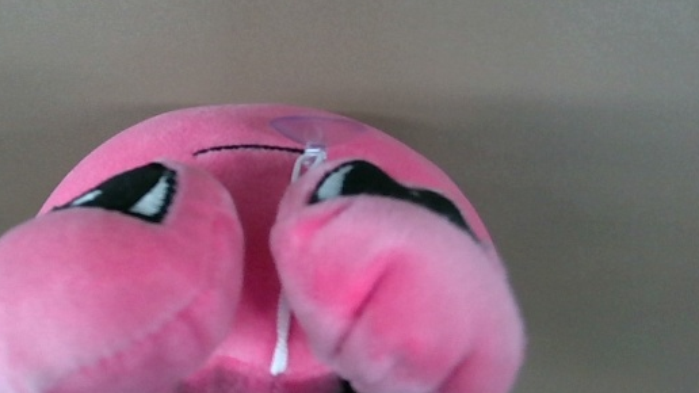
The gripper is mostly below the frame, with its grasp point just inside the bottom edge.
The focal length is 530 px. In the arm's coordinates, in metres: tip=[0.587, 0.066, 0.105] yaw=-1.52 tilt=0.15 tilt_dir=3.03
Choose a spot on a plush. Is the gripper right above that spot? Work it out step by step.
Plush: at (237, 262)
Going straight down, the gripper lands at: (243, 374)
Gap right in the image: about 0.004 m
Gap up in the image: about 0.058 m
Image right, in the arm's axes = (cos(yaw), sin(yaw)) = (cos(-1.52), sin(-1.52)) = (0.051, -0.999)
Image up, in the arm's axes = (-sin(yaw), cos(yaw)) = (0.999, 0.051)
Move = gap right * image right + gap up * image up = 0.004 * (0.051, -0.999) + 0.058 * (0.999, 0.051) = (0.058, -0.001) m
Goal = tip + move = (0.587, 0.066) + (0.058, -0.001) = (0.645, 0.065) m
Distance to move = sqrt(0.058^2 + (-0.001)^2) = 0.058 m
Lined up (within 0.02 m)? 0.058 >= 0.02, so no
